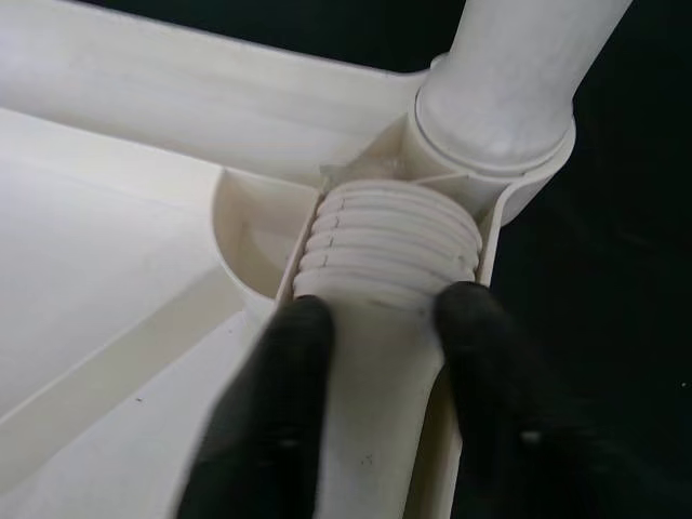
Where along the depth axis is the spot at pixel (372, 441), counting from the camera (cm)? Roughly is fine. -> 10 centimetres
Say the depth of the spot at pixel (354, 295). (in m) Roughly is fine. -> 0.10 metres
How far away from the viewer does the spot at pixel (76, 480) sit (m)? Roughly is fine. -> 0.13 metres
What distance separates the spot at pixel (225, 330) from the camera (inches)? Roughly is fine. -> 6 inches
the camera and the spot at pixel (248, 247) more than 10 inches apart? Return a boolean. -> false
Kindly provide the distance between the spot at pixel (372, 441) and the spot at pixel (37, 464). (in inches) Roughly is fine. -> 4 inches
